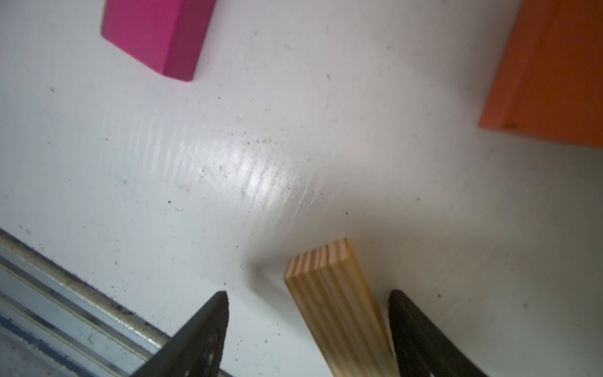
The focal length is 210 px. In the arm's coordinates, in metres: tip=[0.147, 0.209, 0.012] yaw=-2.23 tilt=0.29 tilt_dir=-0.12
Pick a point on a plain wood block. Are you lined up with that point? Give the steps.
Plain wood block: at (339, 303)
Spot straight below the gripper: (307, 305)
Error right in the image: about 0.014 m
Error up in the image: about 0.007 m
Image right, in the arm's axes = (cos(yaw), sin(yaw)) = (cos(-2.23), sin(-2.23)) = (-0.612, -0.790)
Image up, in the arm's axes = (-sin(yaw), cos(yaw)) = (0.790, -0.612)
Move = error right * image right + error up * image up = 0.014 * (-0.612, -0.790) + 0.007 * (0.790, -0.612) = (-0.003, -0.015) m
Target = tip + move = (0.147, 0.209) + (-0.003, -0.015) = (0.144, 0.194) m
Distance to move = sqrt((-0.003)^2 + (-0.015)^2) = 0.015 m
Lined up (within 0.02 m)? 0.015 < 0.02, so yes
